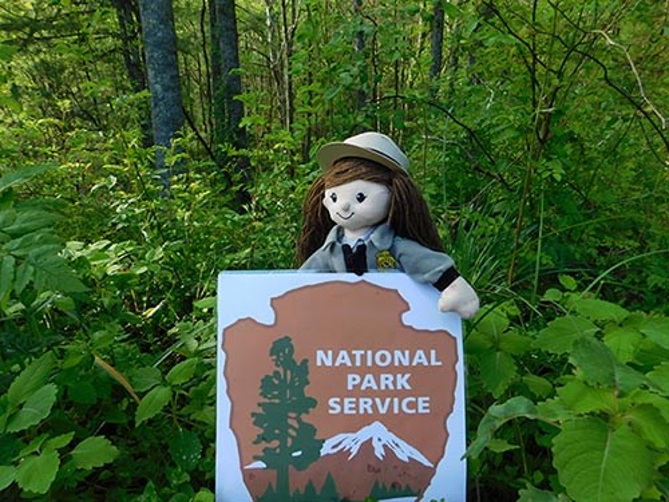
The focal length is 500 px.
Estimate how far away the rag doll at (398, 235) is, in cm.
50.3
